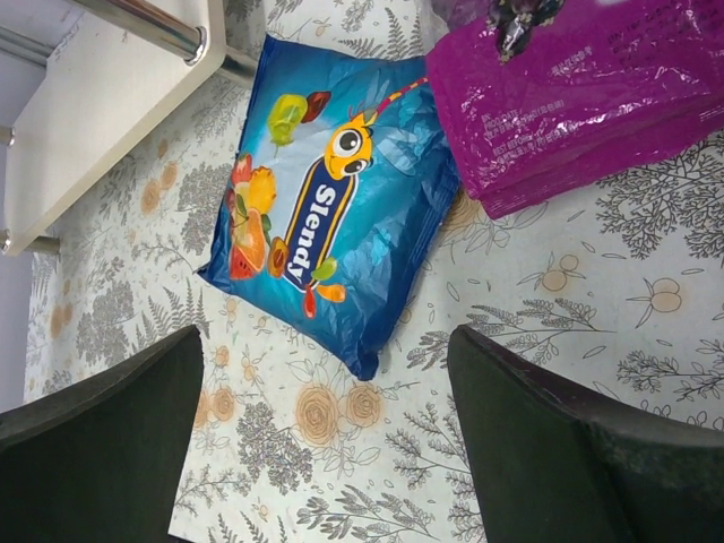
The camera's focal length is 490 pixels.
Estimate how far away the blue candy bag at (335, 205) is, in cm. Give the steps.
Real size ≈ 17.9 cm
Edge pixels: (300, 330), (376, 60)
Size in the image = √((376 − 300)² + (330 − 60)²) = 280 px
Distance = focal length × real size ÷ size in the image = 490 × 17.9 ÷ 280 = 31.3 cm
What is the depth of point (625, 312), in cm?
22.0
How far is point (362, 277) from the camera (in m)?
0.280
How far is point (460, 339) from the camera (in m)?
0.135
